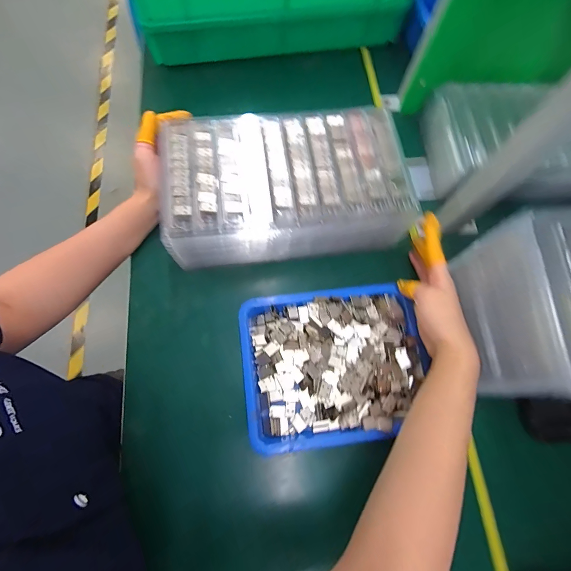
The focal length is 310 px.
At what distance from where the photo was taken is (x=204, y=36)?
49.2 centimetres

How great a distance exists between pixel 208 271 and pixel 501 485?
1.742ft

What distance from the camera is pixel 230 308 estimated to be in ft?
1.328

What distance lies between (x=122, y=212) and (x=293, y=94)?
1.394ft

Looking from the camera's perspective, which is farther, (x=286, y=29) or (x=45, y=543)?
(x=286, y=29)

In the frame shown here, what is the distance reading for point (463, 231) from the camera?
457 mm

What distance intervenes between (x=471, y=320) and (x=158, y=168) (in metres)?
0.416

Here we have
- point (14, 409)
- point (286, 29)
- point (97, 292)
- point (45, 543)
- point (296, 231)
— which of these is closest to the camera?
point (45, 543)

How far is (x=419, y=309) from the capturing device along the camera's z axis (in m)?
0.345

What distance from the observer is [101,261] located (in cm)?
40.2

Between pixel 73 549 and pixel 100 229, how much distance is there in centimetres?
32.0

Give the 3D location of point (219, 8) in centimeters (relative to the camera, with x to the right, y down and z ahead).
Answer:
(-9.6, -40.6, 46.0)

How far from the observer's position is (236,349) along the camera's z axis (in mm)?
392

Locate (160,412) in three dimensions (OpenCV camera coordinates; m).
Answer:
(-0.144, 0.146, 0.361)

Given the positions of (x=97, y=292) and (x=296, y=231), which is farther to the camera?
(x=97, y=292)

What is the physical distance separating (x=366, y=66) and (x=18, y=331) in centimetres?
68.4

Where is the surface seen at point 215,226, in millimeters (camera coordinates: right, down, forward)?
(-77, -65, 349)

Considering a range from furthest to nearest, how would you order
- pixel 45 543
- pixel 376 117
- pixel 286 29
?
pixel 286 29 → pixel 376 117 → pixel 45 543

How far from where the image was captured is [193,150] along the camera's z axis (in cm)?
37.4

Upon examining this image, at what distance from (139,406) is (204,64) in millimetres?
553

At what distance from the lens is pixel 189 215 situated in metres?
0.348

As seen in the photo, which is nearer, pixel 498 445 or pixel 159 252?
pixel 159 252

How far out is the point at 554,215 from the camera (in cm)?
30.7
